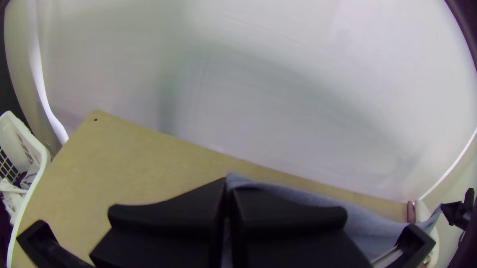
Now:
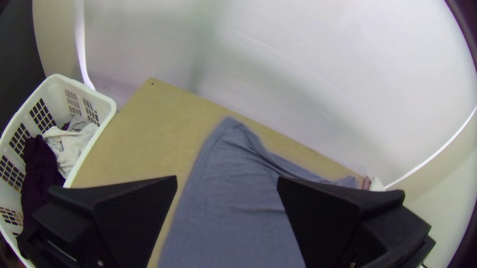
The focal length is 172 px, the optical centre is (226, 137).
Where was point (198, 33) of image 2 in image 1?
[152, 24]
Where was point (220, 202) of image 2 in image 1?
out of view
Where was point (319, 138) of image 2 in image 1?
[359, 168]
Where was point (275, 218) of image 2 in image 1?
out of view
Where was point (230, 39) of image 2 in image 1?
[208, 22]
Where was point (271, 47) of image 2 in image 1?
[286, 26]
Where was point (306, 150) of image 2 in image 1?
[351, 196]
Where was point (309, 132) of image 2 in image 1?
[348, 163]
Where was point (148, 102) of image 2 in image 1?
[82, 153]
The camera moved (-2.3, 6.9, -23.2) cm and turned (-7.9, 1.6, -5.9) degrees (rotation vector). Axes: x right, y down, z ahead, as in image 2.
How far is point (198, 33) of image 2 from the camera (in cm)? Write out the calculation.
Same point in image 1: (152, 24)
Lens distortion: too large to triangulate
Depth by eye ≈ 41.5 cm
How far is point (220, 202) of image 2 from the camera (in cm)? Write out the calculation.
Same point in image 1: out of view, so can't triangulate
Depth by eye ≈ 35.1 cm
